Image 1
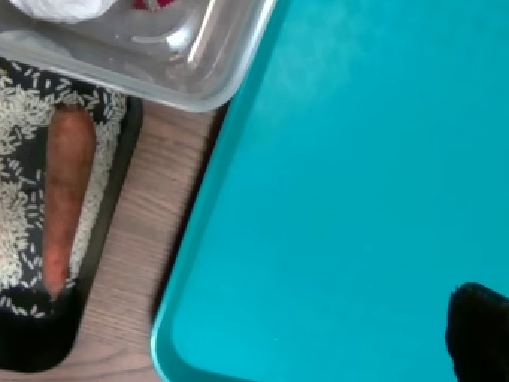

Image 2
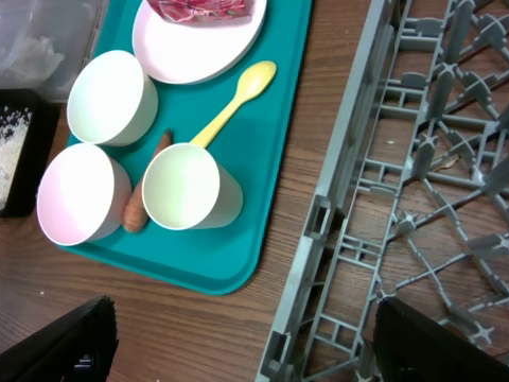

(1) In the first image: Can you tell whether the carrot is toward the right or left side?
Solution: Left.
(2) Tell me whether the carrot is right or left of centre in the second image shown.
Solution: Left.
